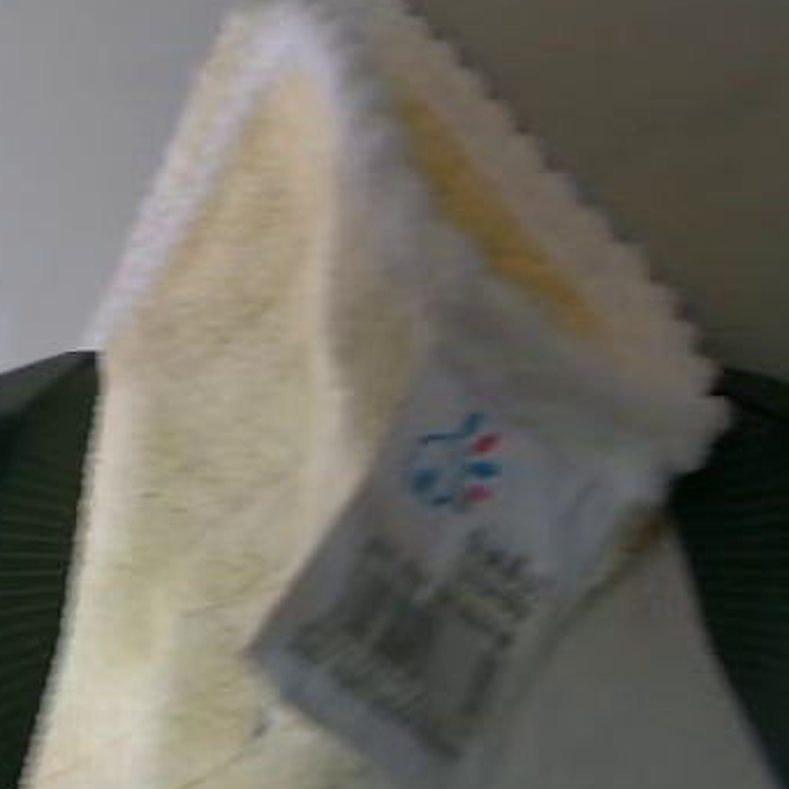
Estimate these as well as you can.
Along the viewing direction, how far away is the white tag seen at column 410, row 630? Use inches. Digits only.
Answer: 3.1
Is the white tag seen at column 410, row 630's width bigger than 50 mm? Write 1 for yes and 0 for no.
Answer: 0
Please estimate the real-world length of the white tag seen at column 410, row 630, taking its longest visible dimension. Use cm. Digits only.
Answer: 3.1
